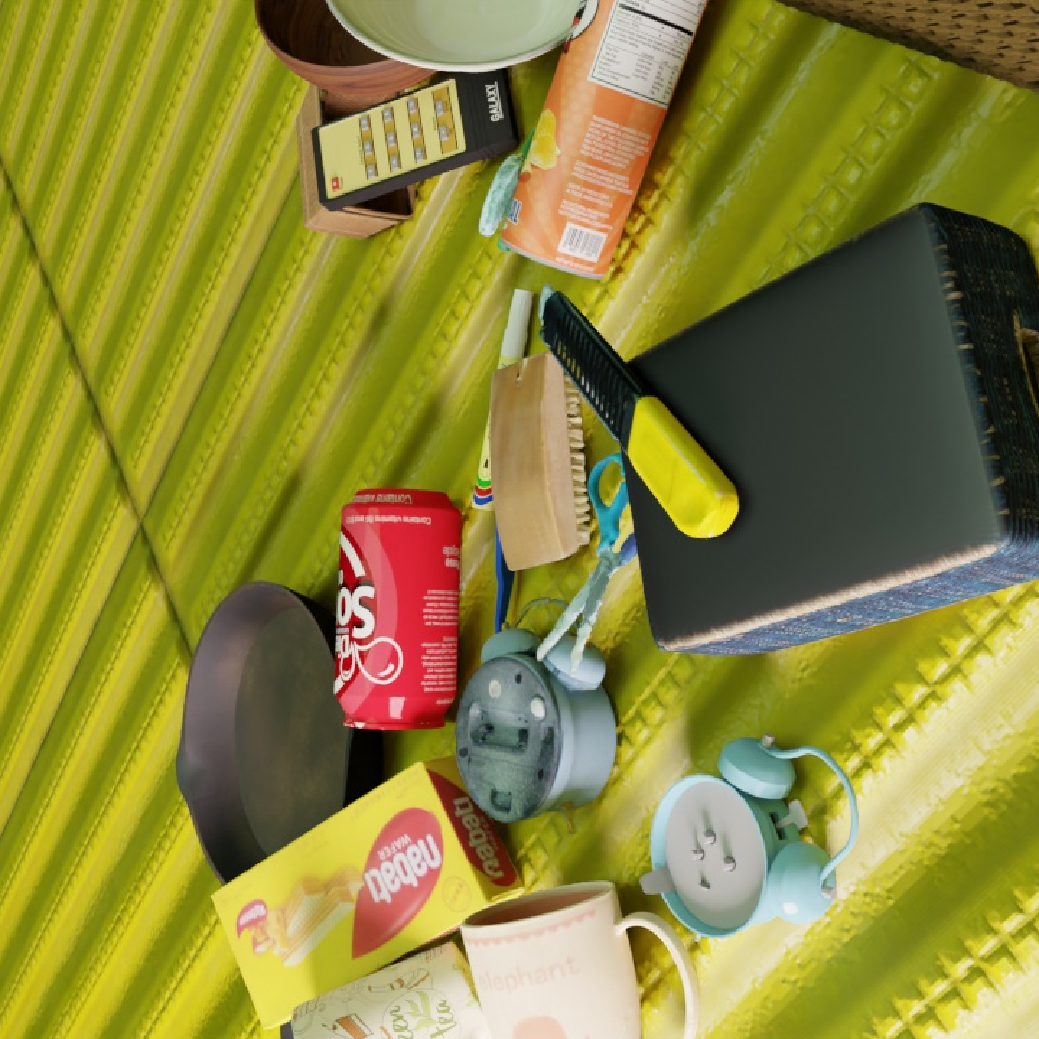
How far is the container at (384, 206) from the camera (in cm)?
90.6
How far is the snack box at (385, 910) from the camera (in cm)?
80.1
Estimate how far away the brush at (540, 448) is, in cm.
74.2
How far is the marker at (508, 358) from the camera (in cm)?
79.2
